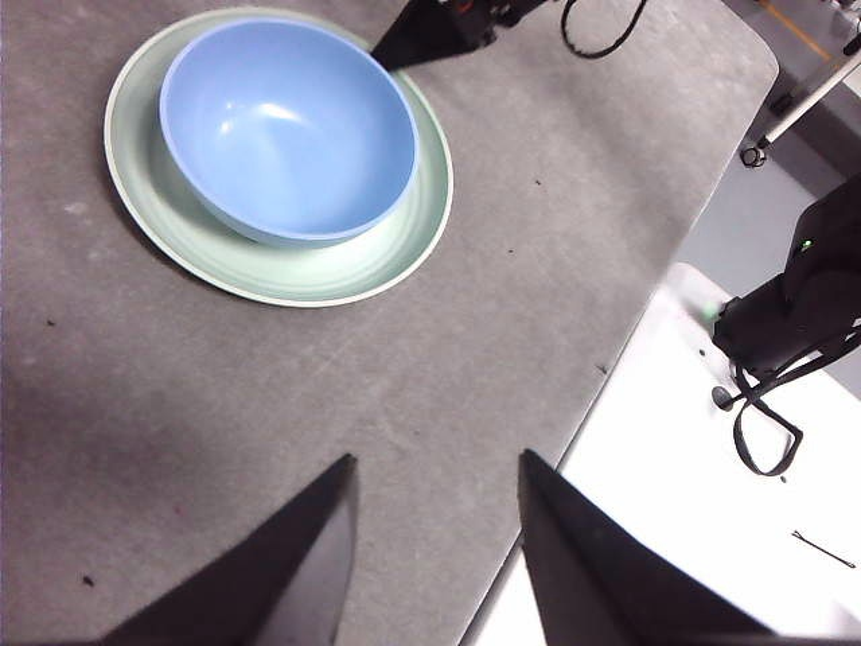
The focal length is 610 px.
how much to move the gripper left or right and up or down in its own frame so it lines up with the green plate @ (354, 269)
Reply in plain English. Go 5.5 centimeters to the left and 3.1 centimeters down.
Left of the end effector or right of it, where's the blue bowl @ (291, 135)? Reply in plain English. Left, as far as I can tell.
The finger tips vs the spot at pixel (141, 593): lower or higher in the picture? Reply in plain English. In the picture, the finger tips appear higher than the spot at pixel (141, 593).
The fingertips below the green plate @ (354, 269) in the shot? Yes.
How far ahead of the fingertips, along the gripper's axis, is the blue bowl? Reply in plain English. About 31.5 centimeters, forward only.
